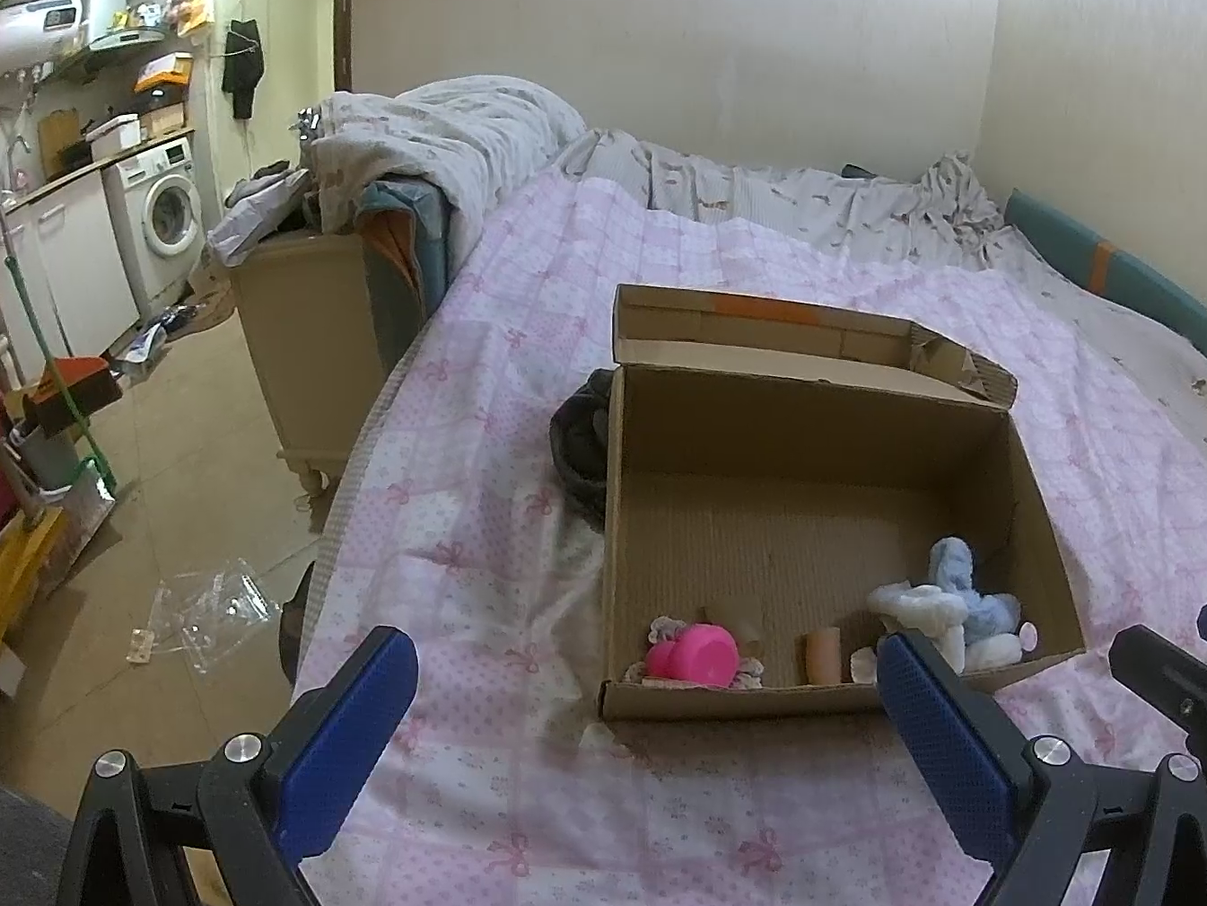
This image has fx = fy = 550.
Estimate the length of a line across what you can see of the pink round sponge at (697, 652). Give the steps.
Actual size ≈ 4.9 cm
Edge pixels: (653, 645), (739, 660)
Size in the image = √((739 − 653)² + (660 − 645)²) = 87 px
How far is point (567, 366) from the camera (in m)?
0.54
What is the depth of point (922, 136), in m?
1.43
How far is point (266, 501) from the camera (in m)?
1.03
